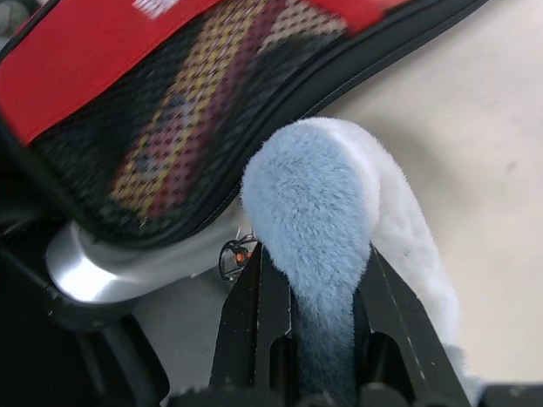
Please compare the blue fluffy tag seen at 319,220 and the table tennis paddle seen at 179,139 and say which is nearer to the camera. The blue fluffy tag
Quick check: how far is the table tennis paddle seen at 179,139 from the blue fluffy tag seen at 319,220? About 7.9 cm
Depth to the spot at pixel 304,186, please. About 7.4 cm
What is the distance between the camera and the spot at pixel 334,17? About 12.0 cm
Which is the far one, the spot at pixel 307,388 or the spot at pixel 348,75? The spot at pixel 348,75
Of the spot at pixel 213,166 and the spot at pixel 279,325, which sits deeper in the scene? The spot at pixel 213,166
